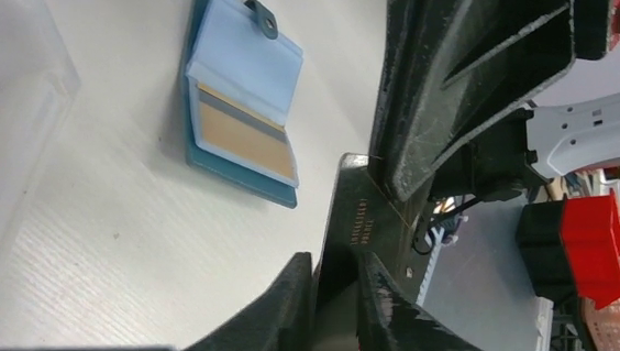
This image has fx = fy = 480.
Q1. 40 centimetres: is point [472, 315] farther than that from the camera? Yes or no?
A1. yes

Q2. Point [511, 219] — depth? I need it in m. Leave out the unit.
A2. 0.827

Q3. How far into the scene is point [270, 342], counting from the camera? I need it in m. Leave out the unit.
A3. 0.075

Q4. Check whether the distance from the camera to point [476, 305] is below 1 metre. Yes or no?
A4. yes

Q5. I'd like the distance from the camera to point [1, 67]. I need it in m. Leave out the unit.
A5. 0.235

